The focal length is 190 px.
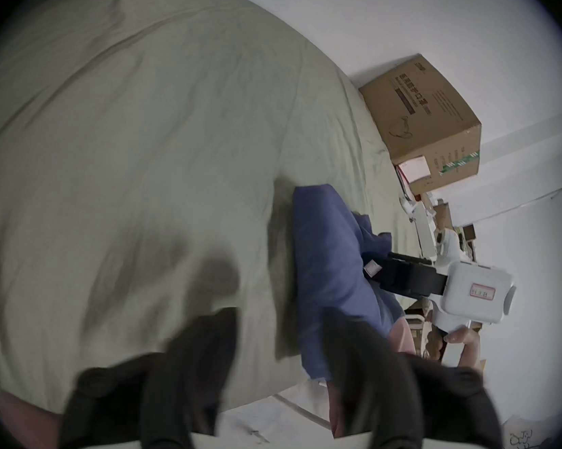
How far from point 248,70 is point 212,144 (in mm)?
176

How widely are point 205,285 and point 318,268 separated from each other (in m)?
0.090

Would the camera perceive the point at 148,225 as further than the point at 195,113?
No

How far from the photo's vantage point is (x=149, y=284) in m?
0.098

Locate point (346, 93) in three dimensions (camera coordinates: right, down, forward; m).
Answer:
(0.246, -0.497, 0.598)

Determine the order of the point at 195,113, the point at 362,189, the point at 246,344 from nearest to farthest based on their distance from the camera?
the point at 246,344, the point at 195,113, the point at 362,189

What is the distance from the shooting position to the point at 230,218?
151 mm

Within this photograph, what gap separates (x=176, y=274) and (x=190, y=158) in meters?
0.090

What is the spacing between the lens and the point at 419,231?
0.757m

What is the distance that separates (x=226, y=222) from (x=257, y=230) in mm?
30

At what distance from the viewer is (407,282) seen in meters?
0.191

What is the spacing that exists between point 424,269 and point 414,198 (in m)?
1.176

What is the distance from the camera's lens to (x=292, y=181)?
21.6 centimetres

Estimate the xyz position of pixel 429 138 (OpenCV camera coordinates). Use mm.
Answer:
(649, -381, 631)

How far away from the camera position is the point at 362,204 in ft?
1.088

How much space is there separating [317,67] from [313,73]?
130 mm

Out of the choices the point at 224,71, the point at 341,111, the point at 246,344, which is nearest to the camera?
the point at 246,344

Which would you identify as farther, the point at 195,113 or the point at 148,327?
the point at 195,113

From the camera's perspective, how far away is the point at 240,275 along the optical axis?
5.65 inches

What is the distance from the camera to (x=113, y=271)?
8.5 cm

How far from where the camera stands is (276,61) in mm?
300

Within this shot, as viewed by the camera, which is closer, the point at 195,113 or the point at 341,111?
the point at 195,113

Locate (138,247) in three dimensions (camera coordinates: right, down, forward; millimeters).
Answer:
(-89, 14, 100)
